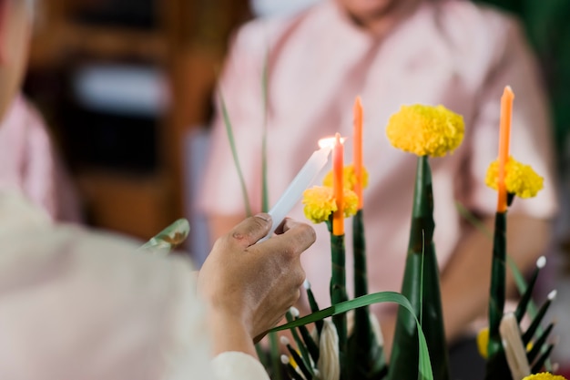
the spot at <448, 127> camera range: 917 millimetres.
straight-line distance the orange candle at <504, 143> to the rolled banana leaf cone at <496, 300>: 125 millimetres.
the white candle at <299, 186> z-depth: 889 millimetres.
